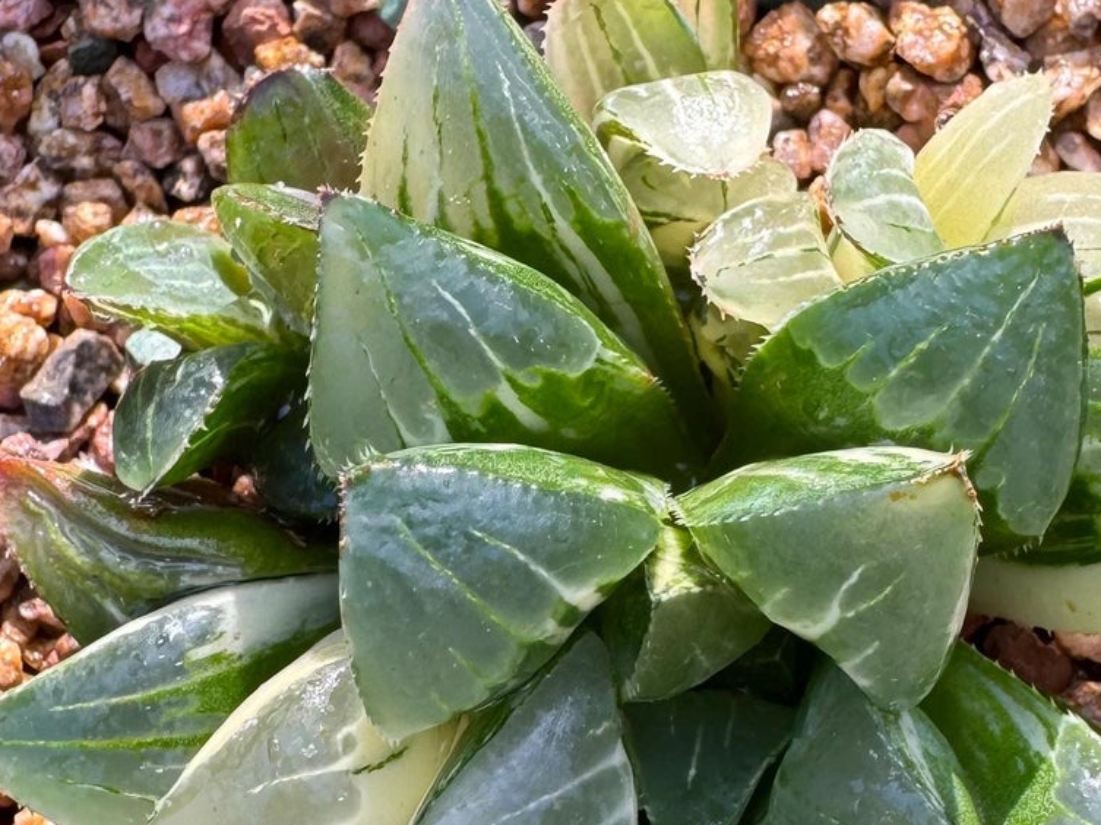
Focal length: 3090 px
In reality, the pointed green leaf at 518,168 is 0.017 m wide.
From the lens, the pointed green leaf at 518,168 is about 0.160 m away.
